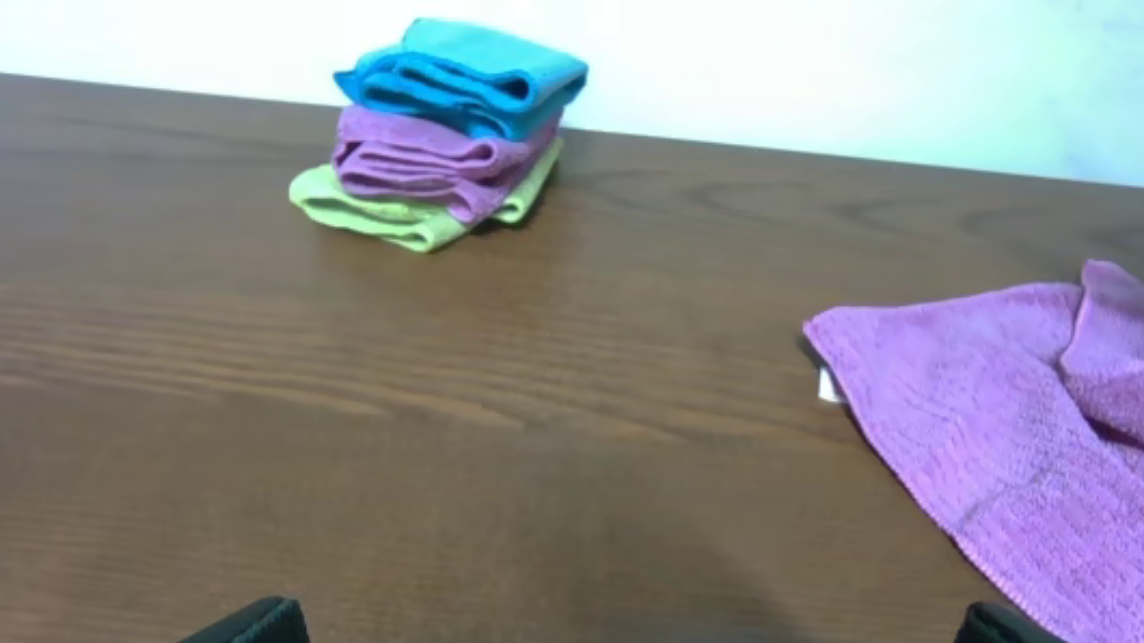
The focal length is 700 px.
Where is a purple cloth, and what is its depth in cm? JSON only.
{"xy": [400, 158], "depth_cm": 40.9}
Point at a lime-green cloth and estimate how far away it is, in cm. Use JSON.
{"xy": [415, 225], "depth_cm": 42.0}
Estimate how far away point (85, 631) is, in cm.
23.3
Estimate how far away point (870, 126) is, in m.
0.593
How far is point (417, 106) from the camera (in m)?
0.416
